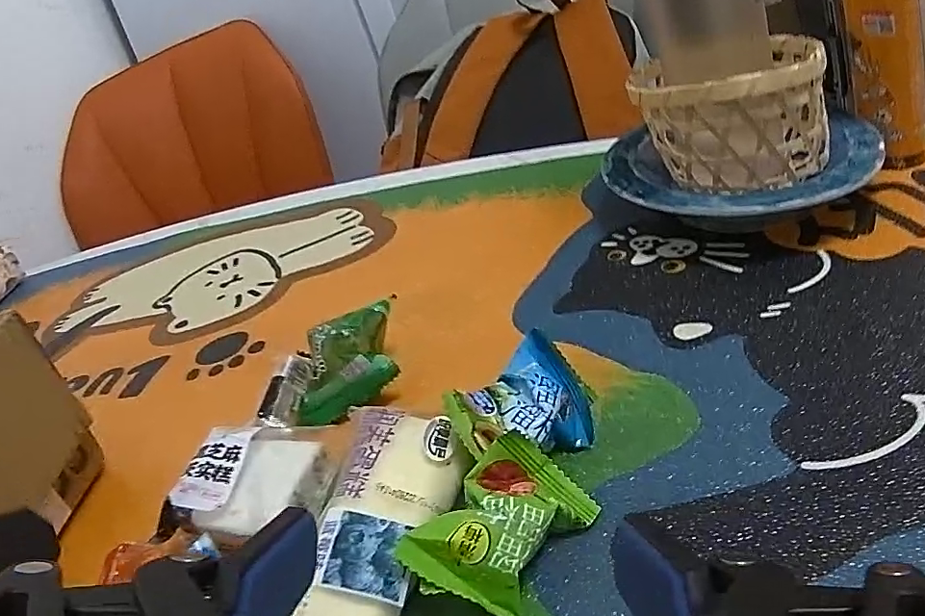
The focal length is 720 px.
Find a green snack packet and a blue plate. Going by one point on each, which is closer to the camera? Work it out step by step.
Green snack packet: pixel (471, 555), depth ≈ 20.9 cm
Blue plate: pixel (636, 173), depth ≈ 38.1 cm
Comparison: 20.9 < 38.1
Closer: green snack packet
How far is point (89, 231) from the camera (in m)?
1.110
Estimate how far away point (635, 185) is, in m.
0.368
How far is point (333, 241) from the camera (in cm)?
51.2
